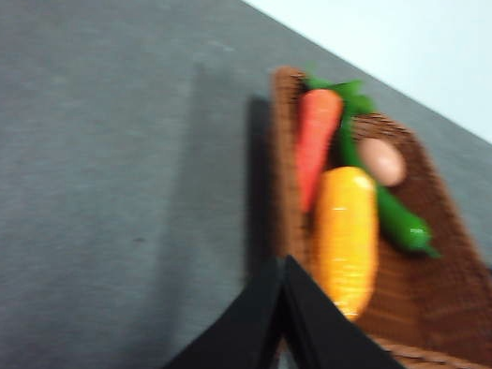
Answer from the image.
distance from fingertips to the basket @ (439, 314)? My estimate: 26.7 cm.
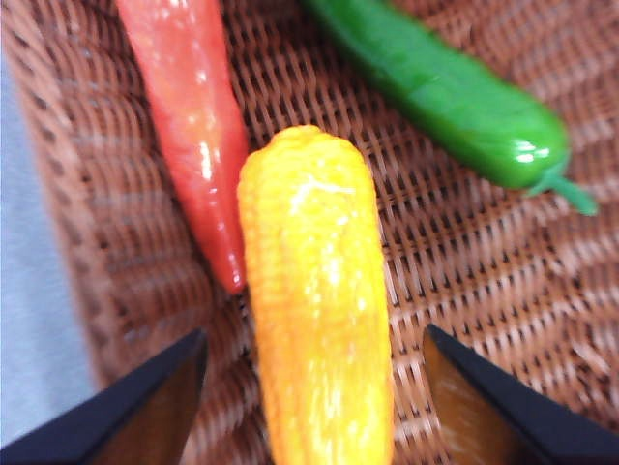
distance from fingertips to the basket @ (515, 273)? My estimate: 9.9 cm.
